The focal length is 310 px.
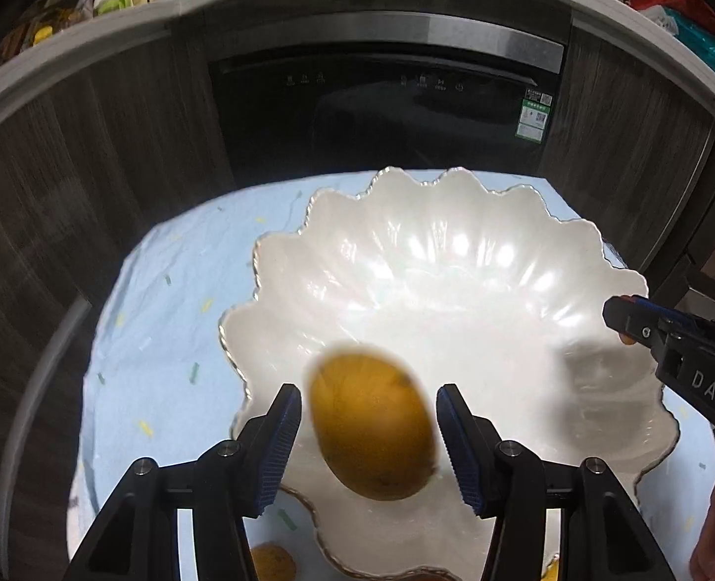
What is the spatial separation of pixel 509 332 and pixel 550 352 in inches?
1.45

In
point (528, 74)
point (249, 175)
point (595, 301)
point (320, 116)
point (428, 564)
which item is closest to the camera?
point (428, 564)

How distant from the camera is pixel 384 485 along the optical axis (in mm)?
83

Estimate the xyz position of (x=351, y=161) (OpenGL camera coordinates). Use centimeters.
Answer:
(-1.2, 23.4, -51.4)

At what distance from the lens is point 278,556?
107 mm

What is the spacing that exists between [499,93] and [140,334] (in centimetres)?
52.4

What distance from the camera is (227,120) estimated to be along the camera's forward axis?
49.4 centimetres

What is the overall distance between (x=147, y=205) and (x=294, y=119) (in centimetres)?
30.2

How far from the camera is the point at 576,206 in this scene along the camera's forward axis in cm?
42.3

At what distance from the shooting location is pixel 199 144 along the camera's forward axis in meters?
0.513

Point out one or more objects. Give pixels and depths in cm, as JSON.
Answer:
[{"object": "white scalloped bowl", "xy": [471, 273], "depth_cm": 23.9}, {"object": "small brown fruit", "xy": [272, 565], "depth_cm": 10.1}]

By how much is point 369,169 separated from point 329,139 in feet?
0.301

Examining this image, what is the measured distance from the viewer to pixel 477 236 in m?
0.242

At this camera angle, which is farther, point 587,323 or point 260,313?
point 587,323

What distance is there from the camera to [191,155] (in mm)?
505

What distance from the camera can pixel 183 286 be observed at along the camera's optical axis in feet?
0.810

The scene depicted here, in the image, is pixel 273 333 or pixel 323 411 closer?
pixel 323 411

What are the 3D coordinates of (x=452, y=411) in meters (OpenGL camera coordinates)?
(0.031, -0.039, -0.090)
